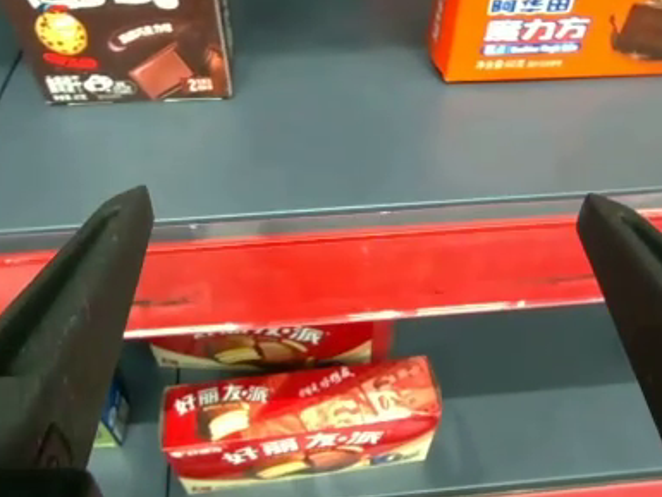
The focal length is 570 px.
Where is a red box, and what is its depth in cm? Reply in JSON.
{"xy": [315, 422], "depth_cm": 47.2}
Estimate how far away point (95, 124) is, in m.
0.272
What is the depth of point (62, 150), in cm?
25.8
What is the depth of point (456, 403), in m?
0.585
